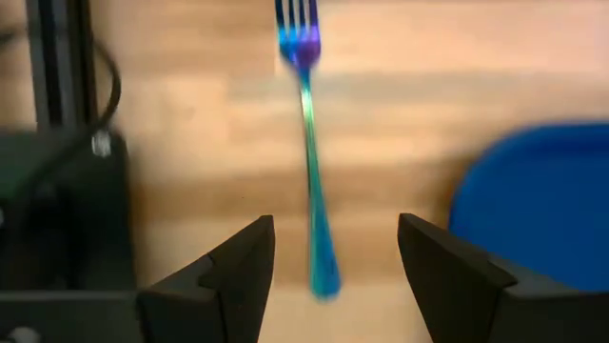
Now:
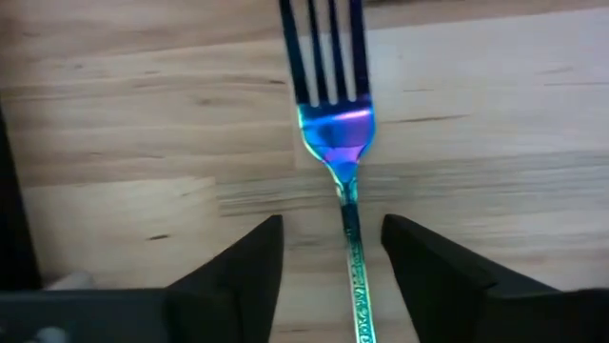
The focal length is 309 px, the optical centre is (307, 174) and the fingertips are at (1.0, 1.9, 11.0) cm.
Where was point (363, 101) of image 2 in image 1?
[313, 30]
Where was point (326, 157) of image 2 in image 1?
[294, 67]
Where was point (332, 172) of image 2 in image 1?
[298, 79]
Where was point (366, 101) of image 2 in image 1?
[316, 31]
